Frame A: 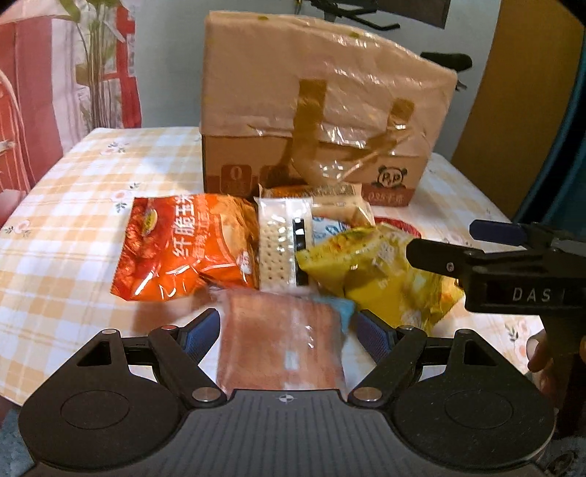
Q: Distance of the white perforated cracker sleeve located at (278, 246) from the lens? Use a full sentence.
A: The picture puts the white perforated cracker sleeve located at (278, 246) at a depth of 22.7cm.
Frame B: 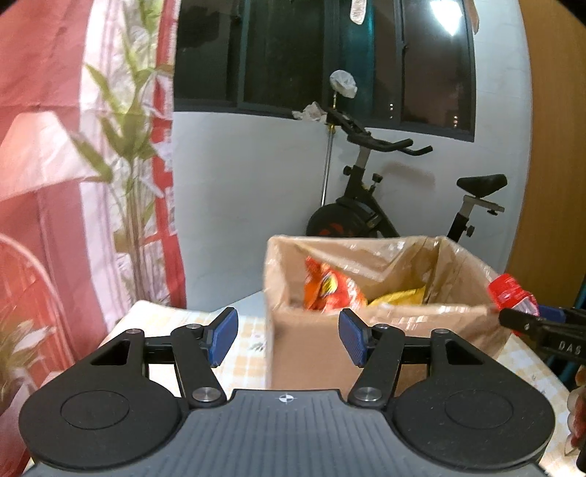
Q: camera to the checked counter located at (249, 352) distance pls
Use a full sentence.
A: The distance between the camera and the checked counter located at (249, 352) comes out to 45.7cm.
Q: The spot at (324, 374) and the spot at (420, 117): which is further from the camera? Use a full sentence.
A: Looking at the spot at (324, 374) and the spot at (420, 117), the one further back is the spot at (420, 117).
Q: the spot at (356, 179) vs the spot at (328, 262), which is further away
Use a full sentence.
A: Seen from the camera, of the spot at (356, 179) and the spot at (328, 262) the further one is the spot at (356, 179).
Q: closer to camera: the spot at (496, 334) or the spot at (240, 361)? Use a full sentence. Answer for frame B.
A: In the comparison between the spot at (496, 334) and the spot at (240, 361), the closer to the camera is the spot at (496, 334).
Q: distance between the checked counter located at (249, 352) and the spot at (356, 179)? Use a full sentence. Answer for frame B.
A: The actual distance between the checked counter located at (249, 352) and the spot at (356, 179) is close to 109.8cm.
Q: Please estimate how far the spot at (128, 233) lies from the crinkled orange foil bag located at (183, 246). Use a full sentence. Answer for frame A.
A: The estimated distance from the crinkled orange foil bag located at (183, 246) to the spot at (128, 233) is 5.7cm.
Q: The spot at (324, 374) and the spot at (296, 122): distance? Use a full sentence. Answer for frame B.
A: The distance of the spot at (324, 374) from the spot at (296, 122) is about 146.0cm.
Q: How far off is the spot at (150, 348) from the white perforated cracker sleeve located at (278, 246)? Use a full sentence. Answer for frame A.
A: As the crow flies, the white perforated cracker sleeve located at (278, 246) to the spot at (150, 348) is 15.5cm.
